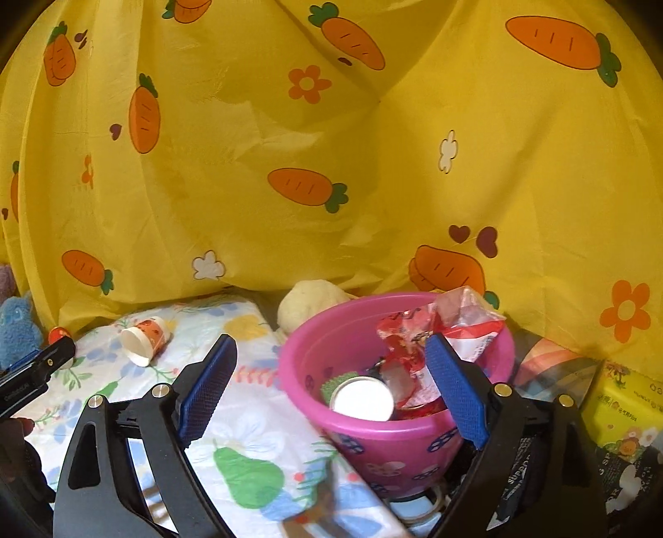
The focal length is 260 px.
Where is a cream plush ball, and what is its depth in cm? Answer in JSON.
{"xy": [309, 297], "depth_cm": 45.4}
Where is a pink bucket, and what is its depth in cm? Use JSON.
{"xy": [401, 458], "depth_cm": 17.6}
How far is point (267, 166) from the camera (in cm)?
48.7
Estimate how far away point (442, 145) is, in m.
0.353
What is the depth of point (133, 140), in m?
0.293
